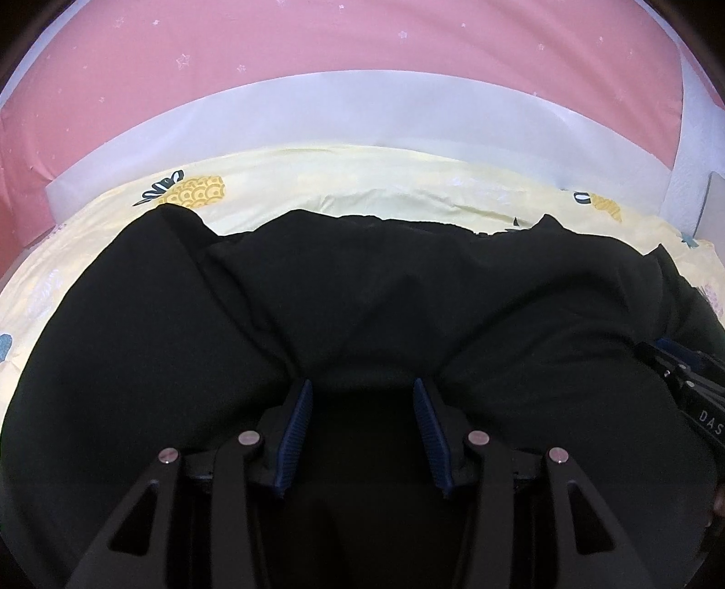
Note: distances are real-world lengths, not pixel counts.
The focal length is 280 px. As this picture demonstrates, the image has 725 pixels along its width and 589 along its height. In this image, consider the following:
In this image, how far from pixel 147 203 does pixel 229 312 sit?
1.196 feet

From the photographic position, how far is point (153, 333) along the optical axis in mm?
103

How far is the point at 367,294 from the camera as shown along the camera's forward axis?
4.77 inches

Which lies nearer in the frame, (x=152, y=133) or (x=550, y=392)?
(x=550, y=392)

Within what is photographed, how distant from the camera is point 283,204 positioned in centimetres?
27.7

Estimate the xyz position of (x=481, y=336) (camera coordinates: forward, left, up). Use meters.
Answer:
(0.118, -0.054, -0.018)

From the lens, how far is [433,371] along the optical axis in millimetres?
115

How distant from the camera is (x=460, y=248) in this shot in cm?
13.0

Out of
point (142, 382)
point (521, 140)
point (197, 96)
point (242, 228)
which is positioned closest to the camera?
point (142, 382)

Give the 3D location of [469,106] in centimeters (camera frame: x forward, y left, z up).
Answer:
(36.2, -17.4, 31.0)

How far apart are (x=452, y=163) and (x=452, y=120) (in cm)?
8.0

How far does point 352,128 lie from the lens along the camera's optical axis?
0.39 m

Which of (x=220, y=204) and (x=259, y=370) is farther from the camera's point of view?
(x=220, y=204)

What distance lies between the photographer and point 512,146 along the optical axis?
0.40 meters

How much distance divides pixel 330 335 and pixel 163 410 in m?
0.08

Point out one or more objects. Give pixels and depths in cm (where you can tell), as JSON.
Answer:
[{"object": "white band", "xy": [363, 107]}, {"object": "yellow pineapple-print sheet", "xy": [387, 190], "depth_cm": 27.4}, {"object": "large black garment", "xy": [363, 294], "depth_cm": 12.1}, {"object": "white upright strip", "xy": [697, 147]}, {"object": "pink star-print cover", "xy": [344, 34]}]

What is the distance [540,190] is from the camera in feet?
1.21

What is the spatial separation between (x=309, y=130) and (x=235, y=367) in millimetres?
413
